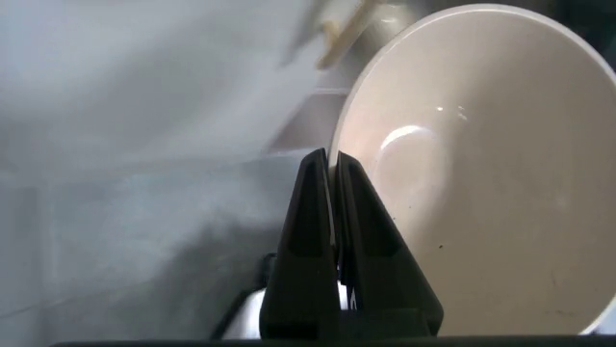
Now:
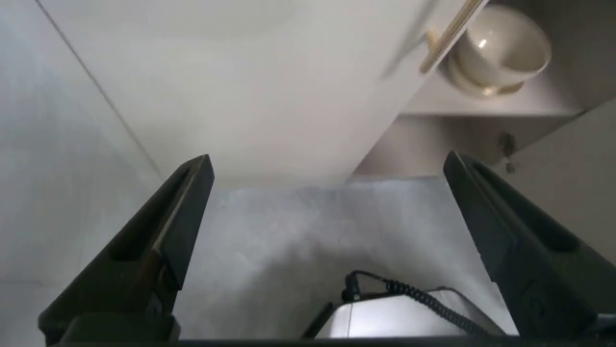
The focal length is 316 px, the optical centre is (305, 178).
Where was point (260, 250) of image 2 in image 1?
[169, 235]
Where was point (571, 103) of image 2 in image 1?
hidden
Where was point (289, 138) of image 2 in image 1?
[179, 127]
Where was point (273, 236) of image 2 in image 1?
[184, 218]
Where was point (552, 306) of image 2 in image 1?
on the gripper
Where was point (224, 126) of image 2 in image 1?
[85, 123]
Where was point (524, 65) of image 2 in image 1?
hidden
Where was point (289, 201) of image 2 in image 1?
[199, 178]
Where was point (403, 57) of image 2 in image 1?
[301, 46]
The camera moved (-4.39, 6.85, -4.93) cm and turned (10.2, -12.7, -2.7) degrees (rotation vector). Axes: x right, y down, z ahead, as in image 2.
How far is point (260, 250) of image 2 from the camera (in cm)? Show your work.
In image 1: (169, 235)
Lens distortion: small
With the camera's turn undone = (169, 235) rotated by (-10.2, 12.7, 2.7) degrees = (238, 285)
Shift in y = 285 − 250 = 35 px
Pixels from centre = 285 − 178 = 107 px
Depth = (focal length × move down − pixels from centre × move ahead) / shift = (316 × 6.85 − 107 × (-4.93)) / 35 = (2164.6 − (-527.51)) / 35 = 2692.11 / 35 = 76.9 cm
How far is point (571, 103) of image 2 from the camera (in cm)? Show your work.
In image 1: hidden, so can't triangulate
Depth by eye ≈ 57.1 cm
